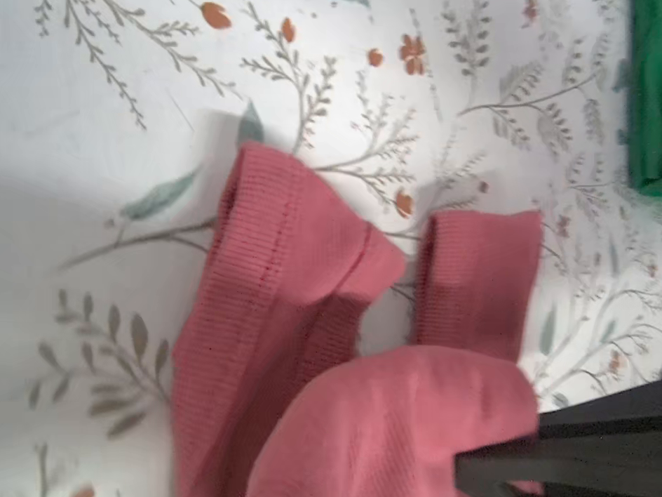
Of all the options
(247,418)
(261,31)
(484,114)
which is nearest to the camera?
(247,418)

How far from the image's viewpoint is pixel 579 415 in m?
0.16

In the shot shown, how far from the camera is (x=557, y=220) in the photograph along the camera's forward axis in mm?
281

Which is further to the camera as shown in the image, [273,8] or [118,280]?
[273,8]

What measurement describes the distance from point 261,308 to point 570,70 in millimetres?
259

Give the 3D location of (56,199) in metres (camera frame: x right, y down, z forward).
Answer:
(-0.071, -0.011, 0.121)

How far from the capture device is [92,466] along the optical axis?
11.9 cm

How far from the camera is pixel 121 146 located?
13.3 cm

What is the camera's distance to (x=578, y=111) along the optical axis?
0.999ft

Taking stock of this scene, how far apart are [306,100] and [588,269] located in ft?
0.73

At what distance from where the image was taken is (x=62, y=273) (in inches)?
4.71

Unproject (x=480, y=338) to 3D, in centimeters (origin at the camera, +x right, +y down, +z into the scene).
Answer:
(6.4, 3.8, 20.5)

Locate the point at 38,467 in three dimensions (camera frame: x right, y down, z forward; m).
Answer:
(-0.074, 0.052, 0.111)

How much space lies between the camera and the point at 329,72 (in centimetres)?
18.2

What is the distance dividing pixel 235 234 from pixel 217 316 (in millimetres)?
22

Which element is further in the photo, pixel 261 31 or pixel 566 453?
pixel 261 31

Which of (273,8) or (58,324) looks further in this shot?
(273,8)

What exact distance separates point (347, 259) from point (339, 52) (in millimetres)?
77

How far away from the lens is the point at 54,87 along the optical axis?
12.4 cm

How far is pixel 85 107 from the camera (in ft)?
0.42

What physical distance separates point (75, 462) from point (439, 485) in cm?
10.6

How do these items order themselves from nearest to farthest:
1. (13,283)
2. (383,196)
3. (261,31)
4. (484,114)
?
(13,283)
(261,31)
(383,196)
(484,114)

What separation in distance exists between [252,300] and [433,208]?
108 mm
